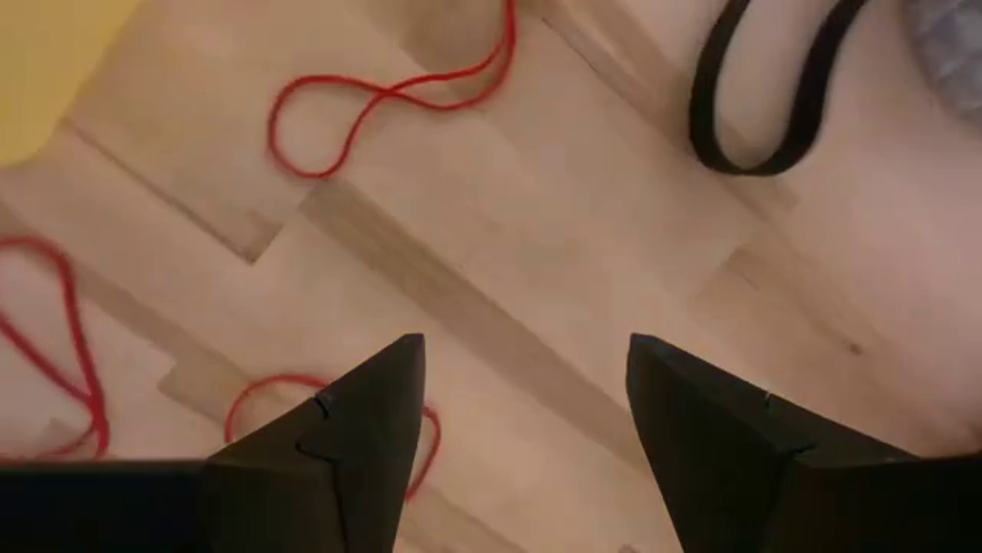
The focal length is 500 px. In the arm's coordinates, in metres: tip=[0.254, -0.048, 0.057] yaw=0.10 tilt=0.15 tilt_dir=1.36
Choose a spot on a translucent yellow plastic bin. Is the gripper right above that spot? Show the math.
Translucent yellow plastic bin: at (56, 31)
Spot straight below the gripper: (510, 284)
Error right in the picture ~ -0.138 m
Error up in the picture ~ 0.081 m
Picture right, in the arm's axes = (cos(yaw), sin(yaw)) = (cos(0.10), sin(0.10)) = (0.995, 0.100)
Picture up, in the arm's axes = (-sin(yaw), cos(yaw)) = (-0.100, 0.995)
Move = error right * picture right + error up * picture up = -0.138 * (0.995, 0.100) + 0.081 * (-0.100, 0.995) = (-0.145, 0.067) m
Goal = tip + move = (0.254, -0.048) + (-0.145, 0.067) = (0.109, 0.019) m
Distance to move = sqrt((-0.145)**2 + 0.067**2) = 0.160 m
Lined up (within 0.02 m)? 0.160 >= 0.02, so no
